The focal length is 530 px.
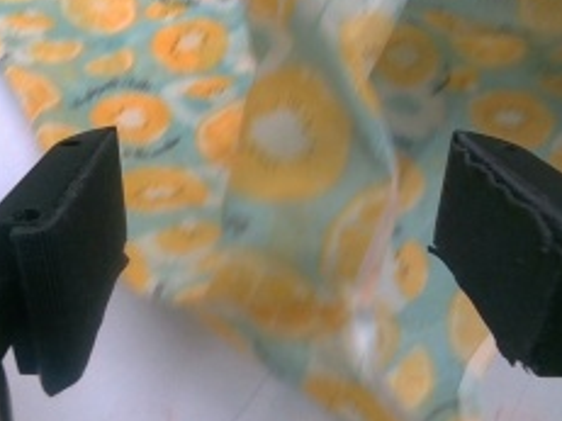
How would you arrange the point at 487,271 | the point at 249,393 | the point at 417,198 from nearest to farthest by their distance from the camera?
the point at 487,271 < the point at 249,393 < the point at 417,198

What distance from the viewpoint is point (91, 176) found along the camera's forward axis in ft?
0.306

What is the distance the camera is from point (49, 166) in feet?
0.307

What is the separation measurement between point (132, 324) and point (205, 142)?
0.342 ft

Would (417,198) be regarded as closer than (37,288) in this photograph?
No

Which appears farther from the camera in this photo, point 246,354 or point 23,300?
point 246,354

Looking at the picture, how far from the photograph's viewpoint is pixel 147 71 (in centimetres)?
31.6

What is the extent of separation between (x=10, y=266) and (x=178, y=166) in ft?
0.658

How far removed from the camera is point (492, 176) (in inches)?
3.84

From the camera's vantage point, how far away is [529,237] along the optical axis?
3.43 inches

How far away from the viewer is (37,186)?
0.086 m

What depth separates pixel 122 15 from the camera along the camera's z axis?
13.41 inches

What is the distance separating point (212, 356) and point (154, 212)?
74 mm

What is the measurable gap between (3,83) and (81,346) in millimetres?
284

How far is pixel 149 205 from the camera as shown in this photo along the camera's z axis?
25.7 cm

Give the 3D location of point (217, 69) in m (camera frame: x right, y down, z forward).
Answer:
(-0.039, -0.086, 0.321)

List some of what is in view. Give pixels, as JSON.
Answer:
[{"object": "bag", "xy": [281, 118]}]

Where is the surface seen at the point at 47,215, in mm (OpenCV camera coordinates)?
(-36, 1, 78)
